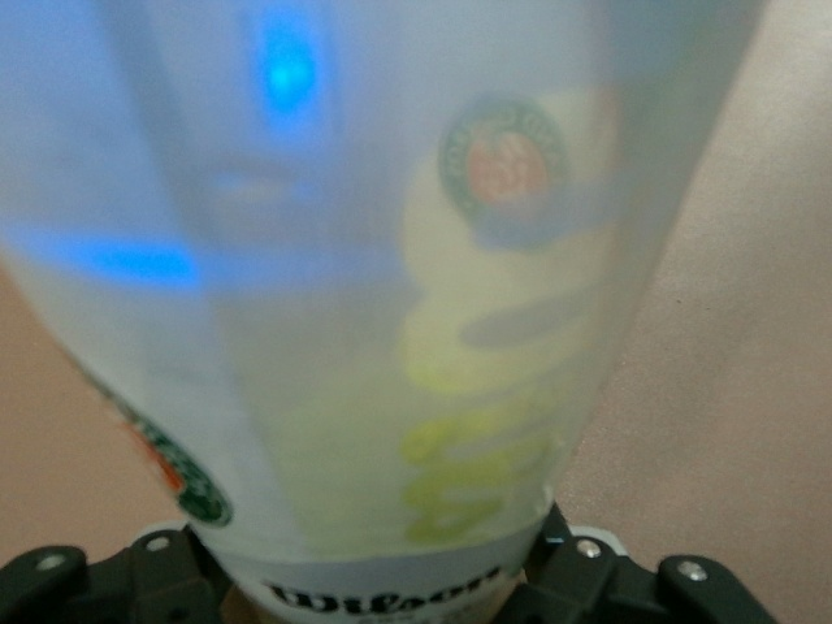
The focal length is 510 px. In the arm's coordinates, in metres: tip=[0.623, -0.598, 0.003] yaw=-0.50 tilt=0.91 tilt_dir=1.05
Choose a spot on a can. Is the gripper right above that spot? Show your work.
Can: pixel (389, 325)
Going straight down, the gripper lands at: (388, 508)
Offset right in the image ~ 0.004 m
Offset up in the image ~ -0.010 m, ignoring height (the point only appears above the landing spot because of the viewpoint)
Image right, in the arm's axes = (cos(yaw), sin(yaw)) = (cos(-0.50), sin(-0.50)) = (0.878, -0.479)
Image up, in the arm's axes = (-sin(yaw), cos(yaw)) = (0.479, 0.878)
Move = offset right * image right + offset up * image up = 0.004 * (0.878, -0.479) + (-0.010) * (0.479, 0.878) = (-0.001, -0.011) m
Goal = tip + move = (0.623, -0.598) + (-0.001, -0.011) = (0.622, -0.609) m
Length of the move = sqrt((-0.001)**2 + (-0.011)**2) = 0.011 m
Lined up (within 0.02 m)? 0.011 < 0.02, so yes
